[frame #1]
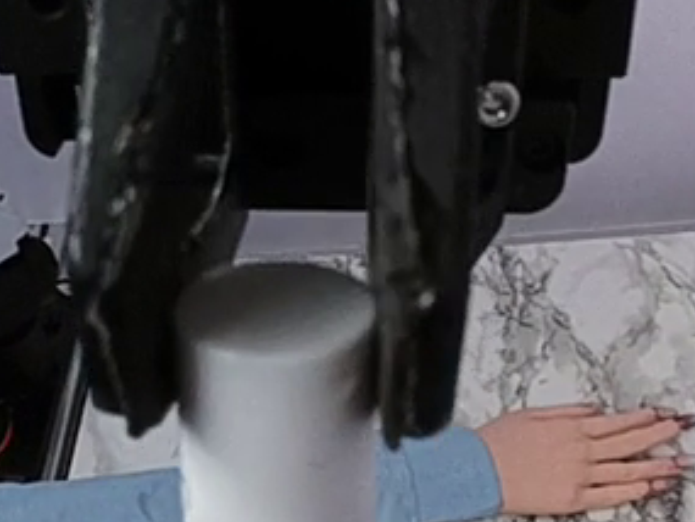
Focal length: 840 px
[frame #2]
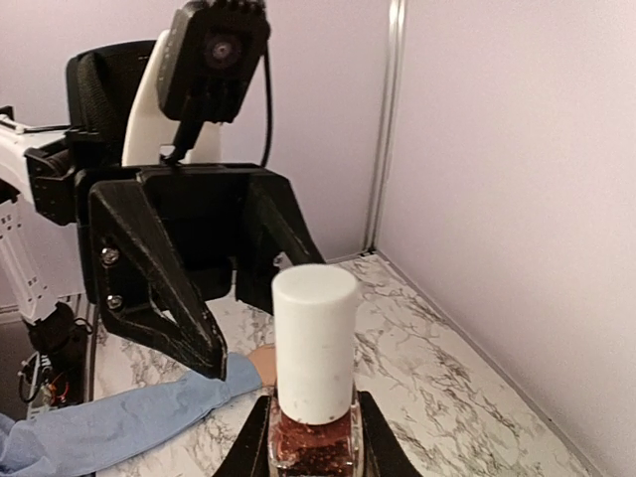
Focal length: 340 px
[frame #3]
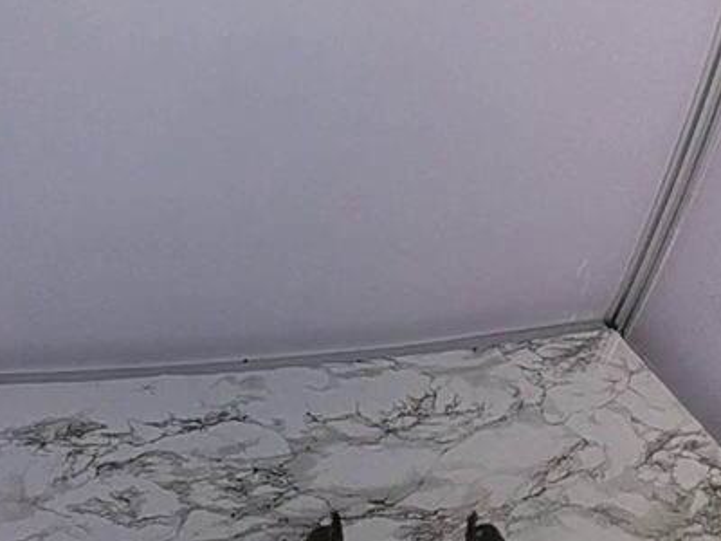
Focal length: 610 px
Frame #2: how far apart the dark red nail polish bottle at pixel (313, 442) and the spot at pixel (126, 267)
Approximately 3.8 in
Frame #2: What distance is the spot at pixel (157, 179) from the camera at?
Approximately 5.2 in
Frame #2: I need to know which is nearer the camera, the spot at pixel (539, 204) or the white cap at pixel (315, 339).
The white cap at pixel (315, 339)
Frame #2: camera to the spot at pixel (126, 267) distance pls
Approximately 4.8 in
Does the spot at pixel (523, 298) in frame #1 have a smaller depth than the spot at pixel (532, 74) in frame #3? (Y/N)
N
